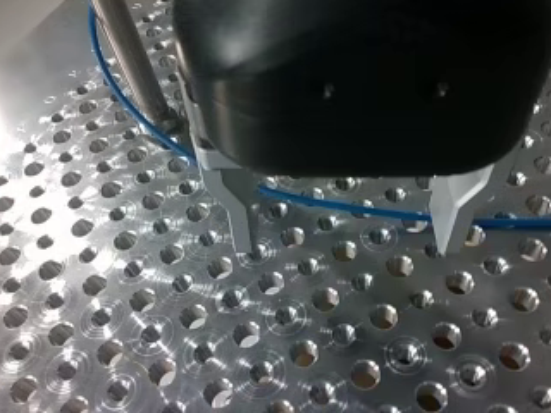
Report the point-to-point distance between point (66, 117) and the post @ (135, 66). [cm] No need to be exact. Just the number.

6

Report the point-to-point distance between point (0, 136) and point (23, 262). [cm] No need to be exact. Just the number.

8

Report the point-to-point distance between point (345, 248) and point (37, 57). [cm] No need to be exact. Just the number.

20

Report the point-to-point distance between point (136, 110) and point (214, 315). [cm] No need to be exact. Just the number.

11

